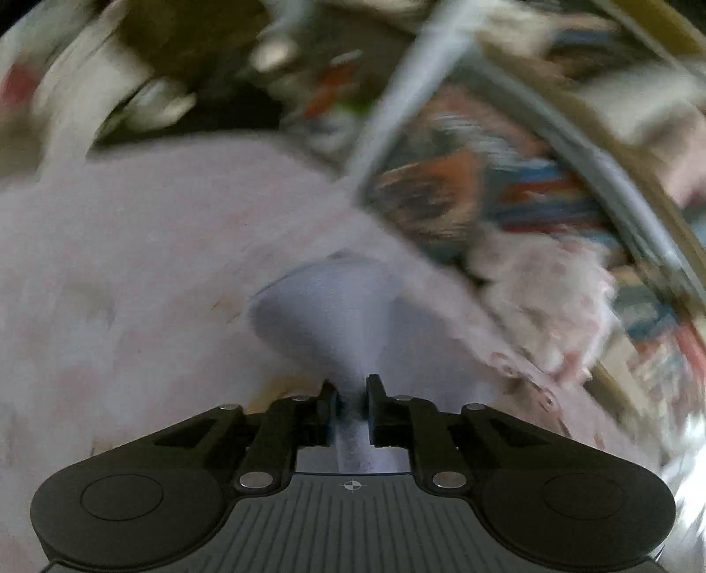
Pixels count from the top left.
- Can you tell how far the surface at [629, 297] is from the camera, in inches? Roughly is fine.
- 18in
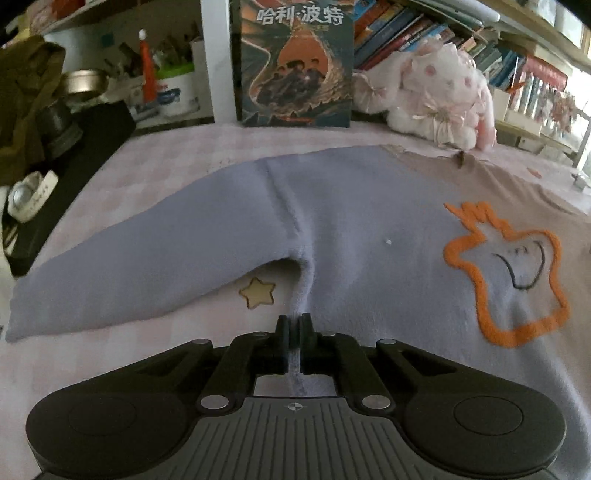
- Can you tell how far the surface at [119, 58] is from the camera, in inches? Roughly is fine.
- 17in
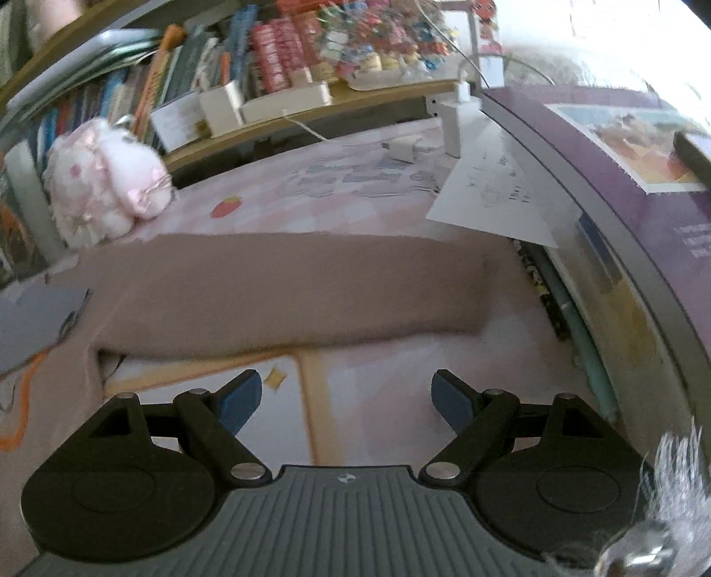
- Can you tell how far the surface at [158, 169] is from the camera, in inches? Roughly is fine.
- 14in
